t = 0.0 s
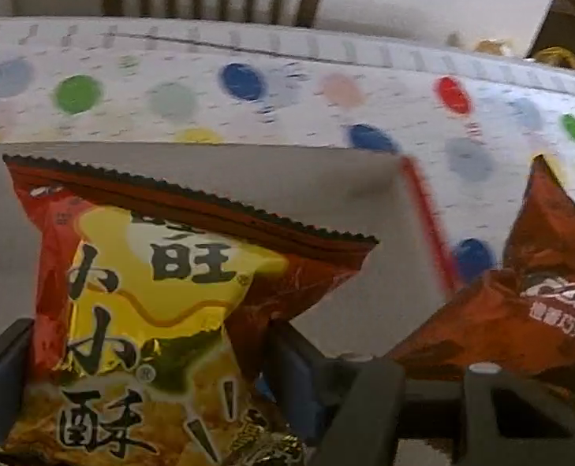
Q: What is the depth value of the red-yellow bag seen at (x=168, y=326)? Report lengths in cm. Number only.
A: 11.9
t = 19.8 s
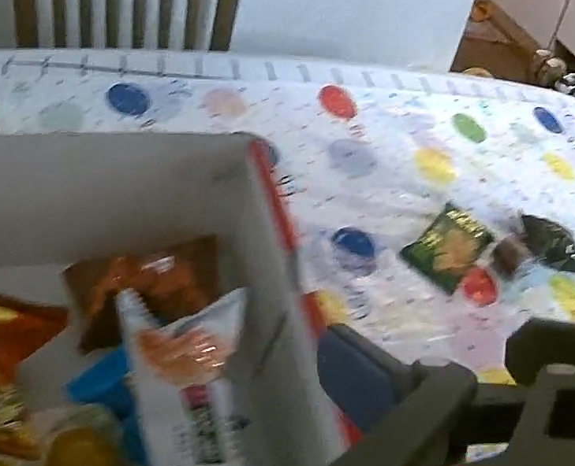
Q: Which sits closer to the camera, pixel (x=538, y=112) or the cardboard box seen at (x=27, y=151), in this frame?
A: cardboard box seen at (x=27, y=151)
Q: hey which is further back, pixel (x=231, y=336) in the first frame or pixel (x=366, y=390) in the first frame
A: pixel (x=231, y=336) in the first frame
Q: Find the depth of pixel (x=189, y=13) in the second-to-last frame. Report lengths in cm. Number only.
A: 103.6
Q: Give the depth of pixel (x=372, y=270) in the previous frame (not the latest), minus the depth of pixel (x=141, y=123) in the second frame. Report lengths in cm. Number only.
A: -13.2
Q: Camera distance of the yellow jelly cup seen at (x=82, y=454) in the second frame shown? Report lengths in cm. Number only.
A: 26.6
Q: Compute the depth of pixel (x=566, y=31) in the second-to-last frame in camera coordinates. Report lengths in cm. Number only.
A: 241.5
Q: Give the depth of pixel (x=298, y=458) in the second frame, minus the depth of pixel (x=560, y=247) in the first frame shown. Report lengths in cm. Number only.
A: 10.2
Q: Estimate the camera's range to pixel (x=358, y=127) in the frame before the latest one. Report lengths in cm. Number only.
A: 49.2
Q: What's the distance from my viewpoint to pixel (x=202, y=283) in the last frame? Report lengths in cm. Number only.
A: 33.7
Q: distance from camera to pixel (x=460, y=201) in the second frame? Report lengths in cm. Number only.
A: 52.4
